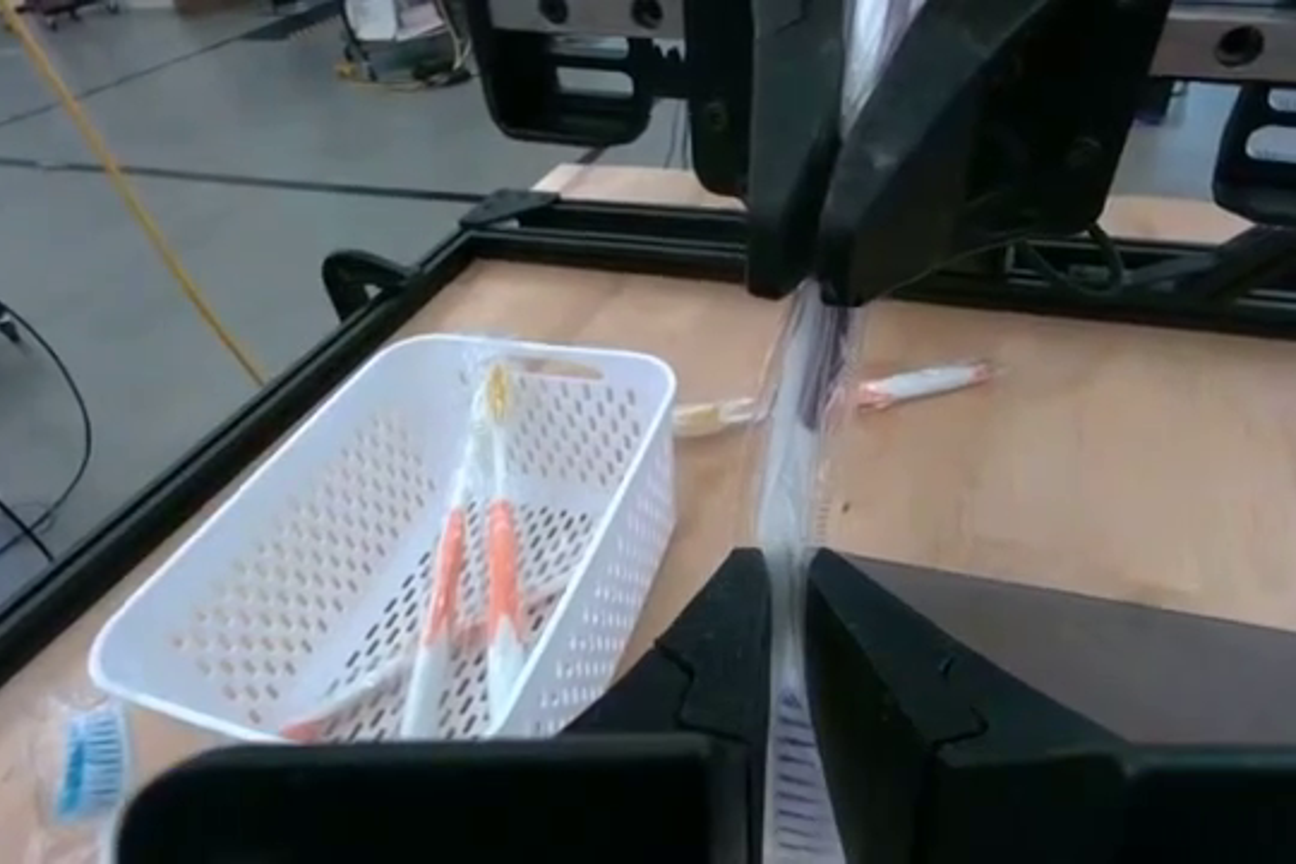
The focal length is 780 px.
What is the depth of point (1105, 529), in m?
0.345
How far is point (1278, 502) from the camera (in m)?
0.347
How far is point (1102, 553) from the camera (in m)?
0.336
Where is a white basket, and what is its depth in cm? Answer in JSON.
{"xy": [392, 565], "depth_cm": 36.4}
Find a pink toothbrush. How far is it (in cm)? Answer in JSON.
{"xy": [918, 387], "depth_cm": 42.3}
